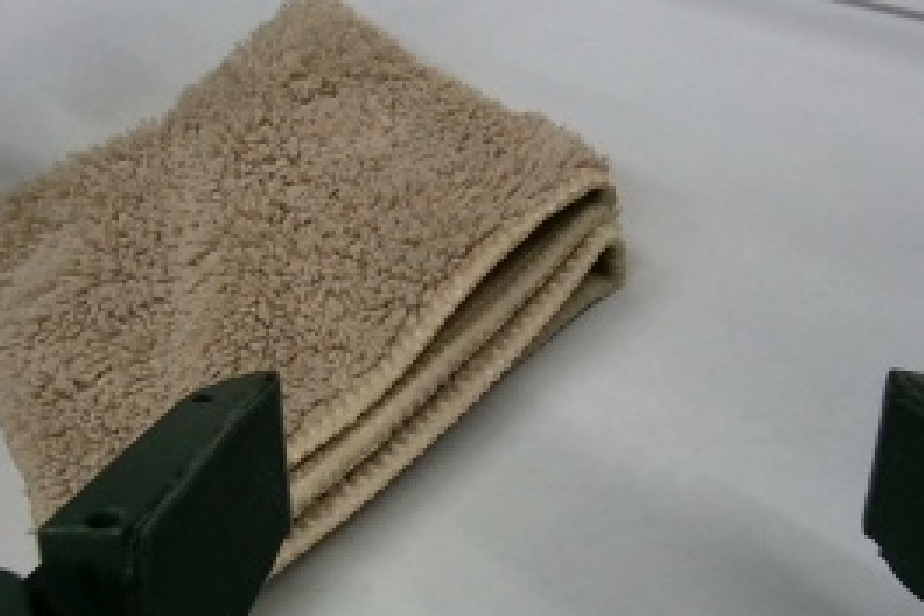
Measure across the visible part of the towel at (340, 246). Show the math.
Real size ≈ 13.0 cm
Endpoints: (17, 466), (533, 117)
Size in the image = √((533 − 17)² + (466 − 117)²) = 623 px
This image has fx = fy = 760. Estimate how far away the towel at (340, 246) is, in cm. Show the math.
Depth = focal length × real size / size in the image = 760 × 13.0 / 623 = 15.9 cm
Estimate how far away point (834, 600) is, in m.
0.120
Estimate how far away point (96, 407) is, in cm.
15.0
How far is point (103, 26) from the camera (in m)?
0.272
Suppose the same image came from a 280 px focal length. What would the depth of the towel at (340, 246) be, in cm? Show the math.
Depth = focal length × real size / size in the image = 280 × 13.0 / 623 = 5.8 cm
